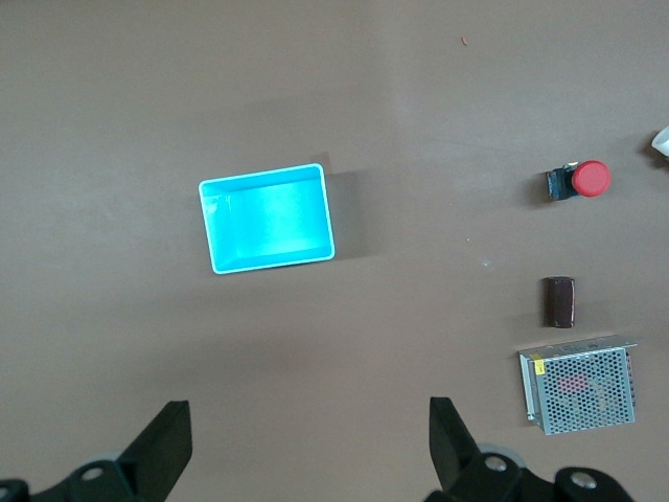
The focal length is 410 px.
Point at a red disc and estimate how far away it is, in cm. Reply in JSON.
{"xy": [591, 180], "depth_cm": 42.8}
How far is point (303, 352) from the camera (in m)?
0.545
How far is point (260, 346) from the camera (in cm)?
54.8
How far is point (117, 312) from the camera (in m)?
0.555
